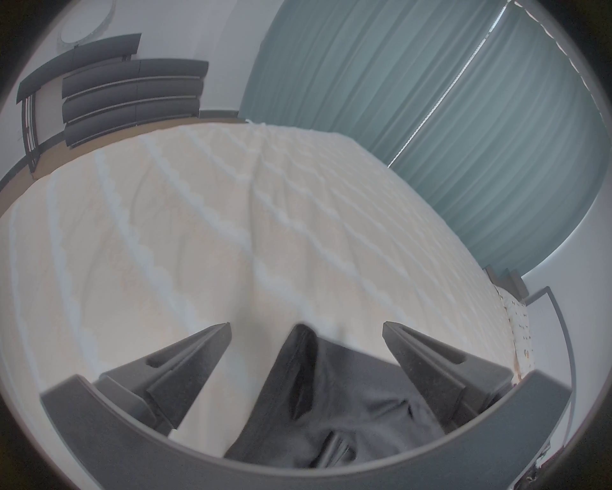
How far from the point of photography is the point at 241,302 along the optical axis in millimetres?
117

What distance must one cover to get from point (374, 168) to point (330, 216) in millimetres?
541

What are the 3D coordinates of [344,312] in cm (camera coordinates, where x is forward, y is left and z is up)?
(15.2, -3.8, -6.6)

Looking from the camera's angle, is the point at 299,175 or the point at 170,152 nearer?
the point at 170,152

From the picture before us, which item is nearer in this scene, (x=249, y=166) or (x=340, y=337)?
(x=340, y=337)

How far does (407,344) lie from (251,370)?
0.097 m

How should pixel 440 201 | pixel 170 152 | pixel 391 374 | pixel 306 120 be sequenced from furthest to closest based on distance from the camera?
pixel 306 120 → pixel 440 201 → pixel 170 152 → pixel 391 374

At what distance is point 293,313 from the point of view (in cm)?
13.1

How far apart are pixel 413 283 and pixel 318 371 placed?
0.220 metres

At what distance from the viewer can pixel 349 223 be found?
0.253 metres

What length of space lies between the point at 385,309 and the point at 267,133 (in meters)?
0.427

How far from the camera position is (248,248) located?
0.484 feet

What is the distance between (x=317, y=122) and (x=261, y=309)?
1.564m

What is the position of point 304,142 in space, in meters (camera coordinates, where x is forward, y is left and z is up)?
(0.421, 0.002, 0.286)

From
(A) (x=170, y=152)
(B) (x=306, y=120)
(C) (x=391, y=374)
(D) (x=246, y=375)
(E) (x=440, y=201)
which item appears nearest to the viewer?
(D) (x=246, y=375)

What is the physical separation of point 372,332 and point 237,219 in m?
0.181

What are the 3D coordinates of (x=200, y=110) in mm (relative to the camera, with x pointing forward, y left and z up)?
(1157, 1010, 1301)

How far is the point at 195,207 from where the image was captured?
15.1 cm

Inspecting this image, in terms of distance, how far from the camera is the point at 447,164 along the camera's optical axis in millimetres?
889

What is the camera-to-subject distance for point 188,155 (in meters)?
0.188

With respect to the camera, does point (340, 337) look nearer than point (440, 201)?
Yes

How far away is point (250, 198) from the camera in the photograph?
0.615 feet

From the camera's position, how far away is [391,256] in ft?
0.830
